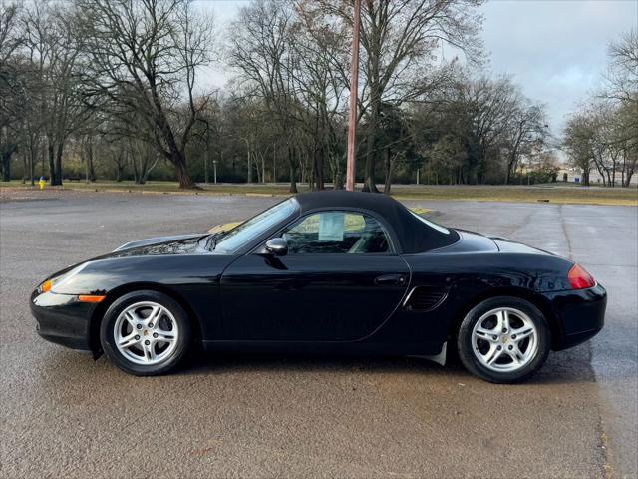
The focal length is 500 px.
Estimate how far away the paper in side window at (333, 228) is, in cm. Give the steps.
Opposite edges: (331, 211), (331, 241)
Actual size ~ 22.1 cm
Apparent size = 241 - 211 = 30 px
Depth = focal length * actual size / apparent size = 500 * 22.1 / 30 = 368.3 cm
